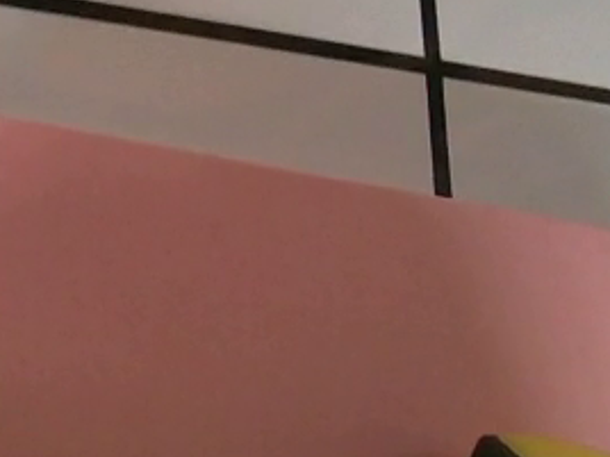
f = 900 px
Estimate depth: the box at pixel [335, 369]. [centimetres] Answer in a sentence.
The depth of the box at pixel [335, 369] is 9.7 cm.
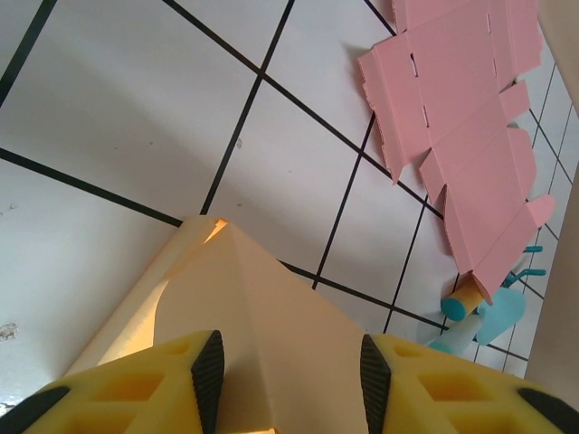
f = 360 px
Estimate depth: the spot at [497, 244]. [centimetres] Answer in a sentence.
The depth of the spot at [497, 244] is 39.9 cm.
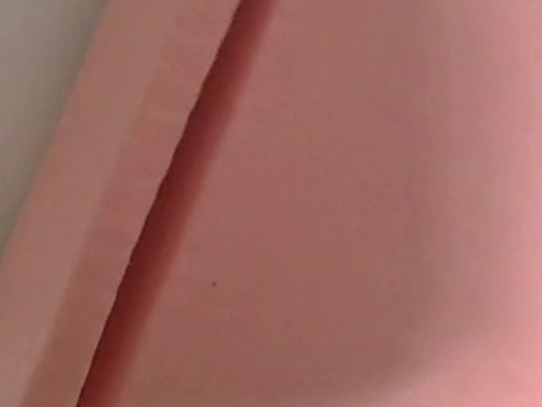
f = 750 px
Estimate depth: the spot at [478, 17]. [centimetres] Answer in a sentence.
The depth of the spot at [478, 17] is 11.1 cm.
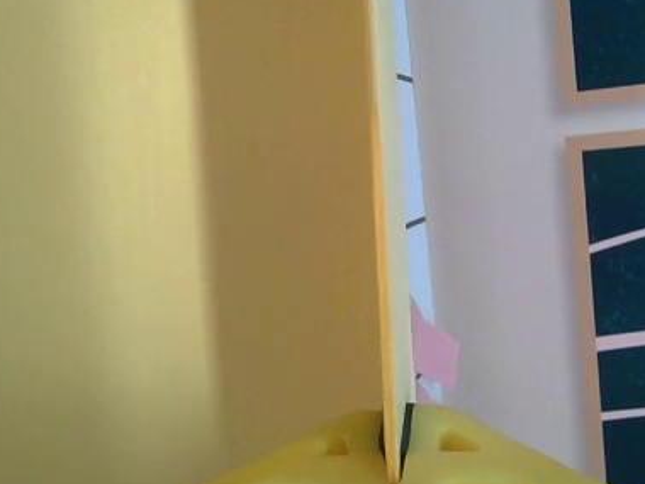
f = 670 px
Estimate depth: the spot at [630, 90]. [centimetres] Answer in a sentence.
The depth of the spot at [630, 90] is 45.4 cm.
